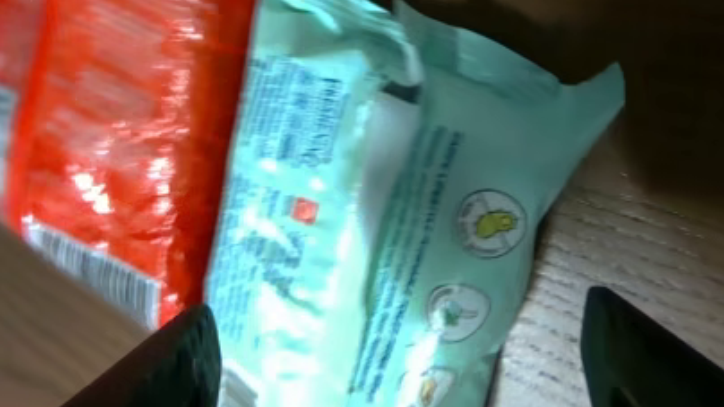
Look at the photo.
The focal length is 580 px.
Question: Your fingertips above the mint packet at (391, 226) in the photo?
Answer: No.

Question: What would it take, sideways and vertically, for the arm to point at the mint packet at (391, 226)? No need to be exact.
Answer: Right 1 mm, then up 8 mm.

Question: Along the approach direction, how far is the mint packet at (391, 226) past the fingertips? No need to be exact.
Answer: 22 mm.

